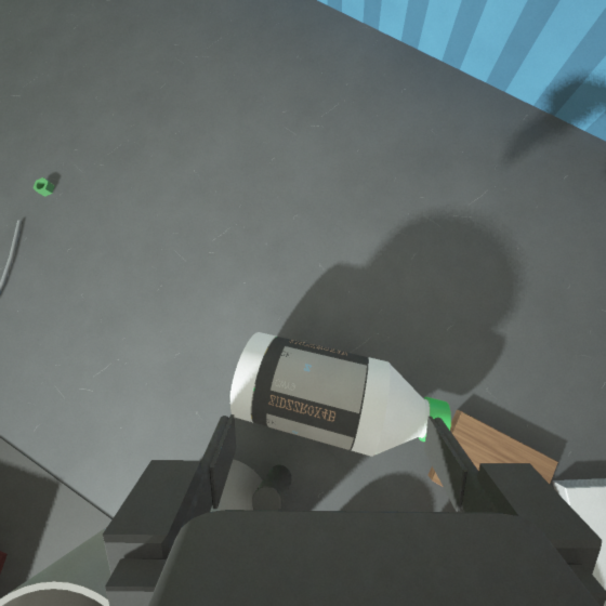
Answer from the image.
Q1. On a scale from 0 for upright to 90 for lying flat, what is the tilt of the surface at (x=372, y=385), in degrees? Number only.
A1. 63

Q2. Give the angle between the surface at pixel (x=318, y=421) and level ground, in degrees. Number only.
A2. 28

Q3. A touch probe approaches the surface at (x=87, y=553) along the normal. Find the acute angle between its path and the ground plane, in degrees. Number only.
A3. 1

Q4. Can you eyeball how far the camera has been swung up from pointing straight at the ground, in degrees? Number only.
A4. 14

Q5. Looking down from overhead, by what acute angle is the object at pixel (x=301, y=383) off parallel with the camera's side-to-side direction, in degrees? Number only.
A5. 13

